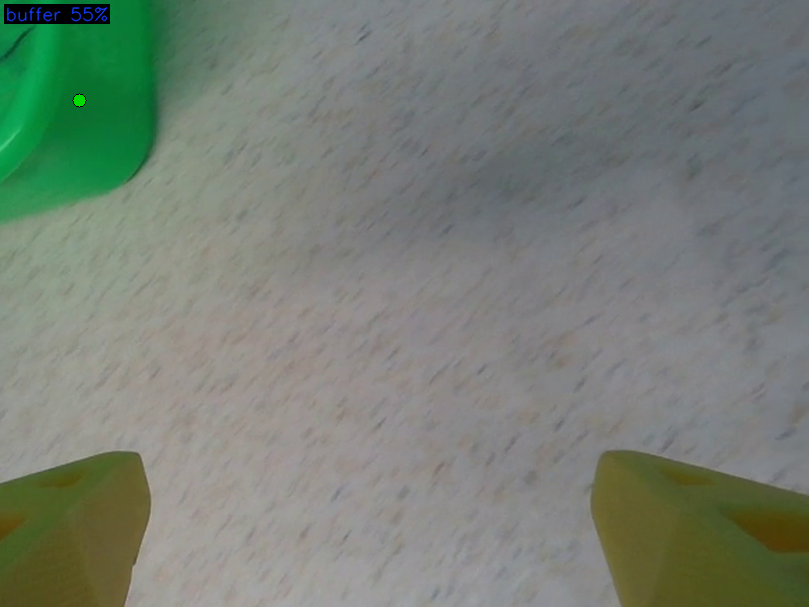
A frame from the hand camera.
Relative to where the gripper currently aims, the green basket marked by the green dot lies 11.6 centimetres left and 3.7 centimetres up.
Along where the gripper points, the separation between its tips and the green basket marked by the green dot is 16.1 centimetres.
